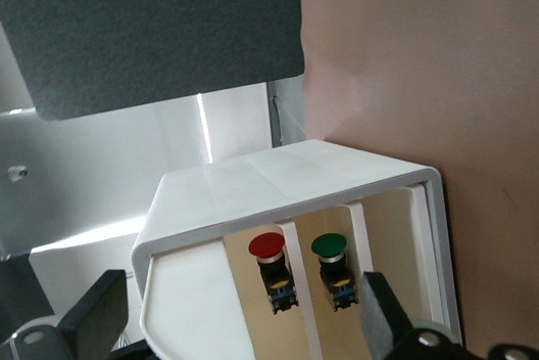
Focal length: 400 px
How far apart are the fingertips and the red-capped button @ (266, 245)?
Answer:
0.242 m
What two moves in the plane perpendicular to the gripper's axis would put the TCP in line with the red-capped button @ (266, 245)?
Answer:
0.008 m to the right, 0.063 m down
